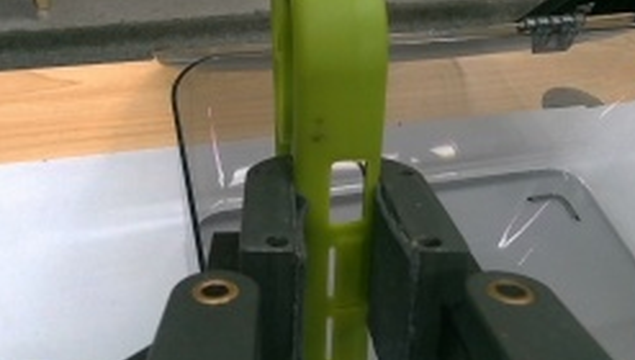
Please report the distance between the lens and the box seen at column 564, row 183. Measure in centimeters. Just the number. 32.5
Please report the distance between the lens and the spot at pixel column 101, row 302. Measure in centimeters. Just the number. 24.0
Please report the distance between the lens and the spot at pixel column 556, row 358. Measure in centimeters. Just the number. 6.1
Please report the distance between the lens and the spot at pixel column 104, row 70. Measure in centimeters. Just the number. 35.9
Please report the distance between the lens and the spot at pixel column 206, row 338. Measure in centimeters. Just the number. 6.2
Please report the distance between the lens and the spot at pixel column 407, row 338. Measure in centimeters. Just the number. 8.0
